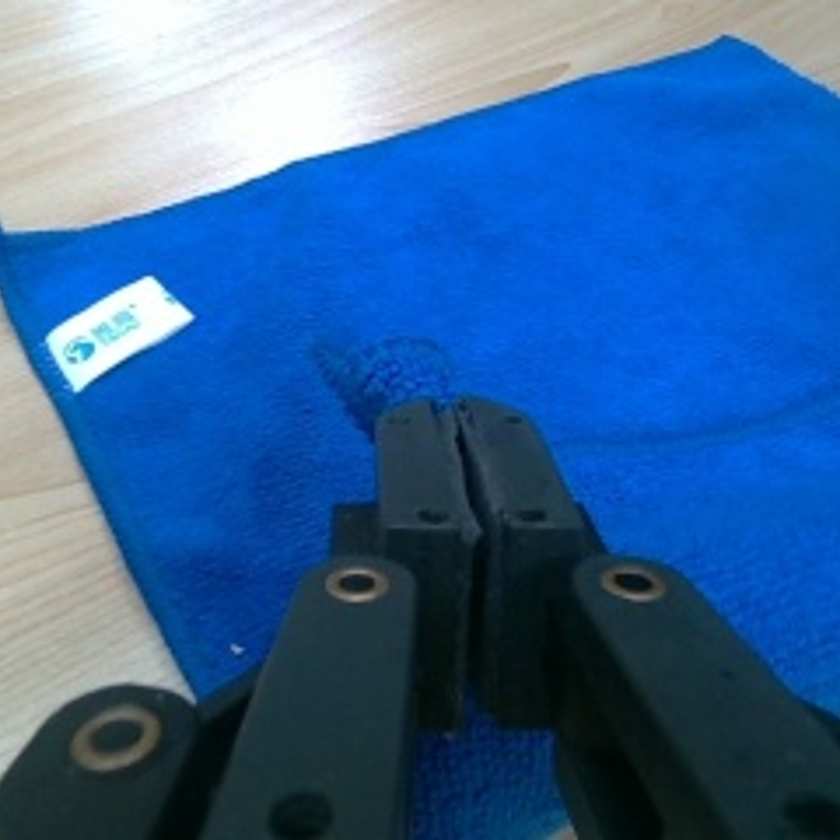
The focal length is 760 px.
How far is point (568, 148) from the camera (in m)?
0.256
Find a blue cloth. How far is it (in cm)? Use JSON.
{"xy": [708, 264], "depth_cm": 22.6}
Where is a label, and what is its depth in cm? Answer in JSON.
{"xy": [120, 327], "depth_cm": 19.9}
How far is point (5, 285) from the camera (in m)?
0.204
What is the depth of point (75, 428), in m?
0.180
